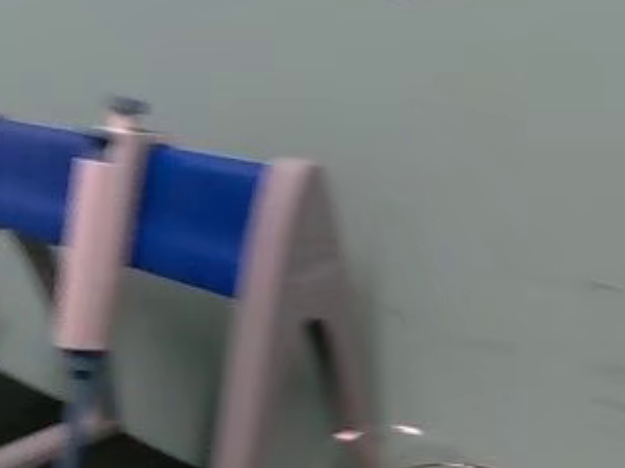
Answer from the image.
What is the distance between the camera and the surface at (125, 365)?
0.661 m
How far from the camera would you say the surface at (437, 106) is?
0.424 m
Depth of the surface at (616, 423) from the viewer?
0.384 m
